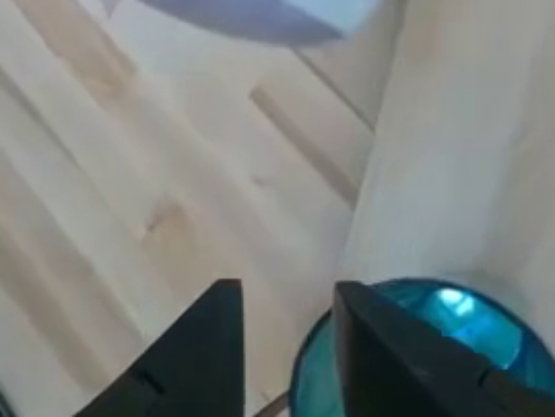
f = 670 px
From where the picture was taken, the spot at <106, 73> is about 50.1 centimeters away.
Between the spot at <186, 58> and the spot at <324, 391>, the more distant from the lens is the spot at <186, 58>.
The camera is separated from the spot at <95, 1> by 50.4 centimeters.
